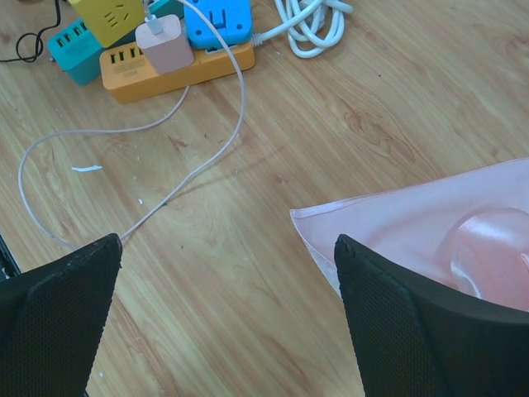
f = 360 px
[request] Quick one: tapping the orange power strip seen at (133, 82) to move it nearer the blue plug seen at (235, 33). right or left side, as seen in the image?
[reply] left
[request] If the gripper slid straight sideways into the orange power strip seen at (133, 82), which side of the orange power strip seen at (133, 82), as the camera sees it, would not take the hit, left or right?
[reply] left
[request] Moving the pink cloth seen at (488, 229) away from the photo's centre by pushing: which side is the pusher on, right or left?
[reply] left
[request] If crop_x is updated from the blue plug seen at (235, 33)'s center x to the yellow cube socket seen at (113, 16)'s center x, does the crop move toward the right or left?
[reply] left
